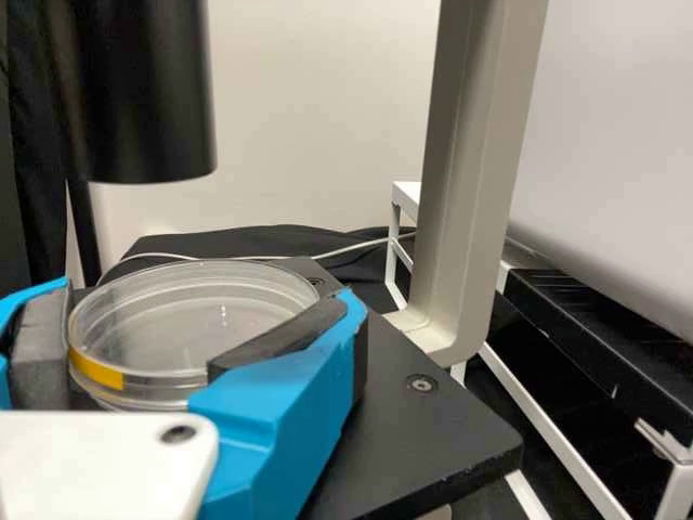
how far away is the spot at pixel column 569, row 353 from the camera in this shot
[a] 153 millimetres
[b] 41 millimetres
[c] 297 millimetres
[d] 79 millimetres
c

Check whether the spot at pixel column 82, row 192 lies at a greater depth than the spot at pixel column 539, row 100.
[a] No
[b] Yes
b

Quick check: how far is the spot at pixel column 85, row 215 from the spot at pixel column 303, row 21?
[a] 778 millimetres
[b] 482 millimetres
b

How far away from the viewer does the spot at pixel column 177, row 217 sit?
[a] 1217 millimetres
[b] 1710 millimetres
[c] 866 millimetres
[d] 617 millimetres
c

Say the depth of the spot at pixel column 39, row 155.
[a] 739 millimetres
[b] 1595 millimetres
a

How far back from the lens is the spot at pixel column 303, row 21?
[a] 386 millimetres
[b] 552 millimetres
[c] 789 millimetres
c

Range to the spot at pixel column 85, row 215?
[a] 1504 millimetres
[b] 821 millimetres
b

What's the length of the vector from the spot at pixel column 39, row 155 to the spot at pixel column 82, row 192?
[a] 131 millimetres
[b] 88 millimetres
b

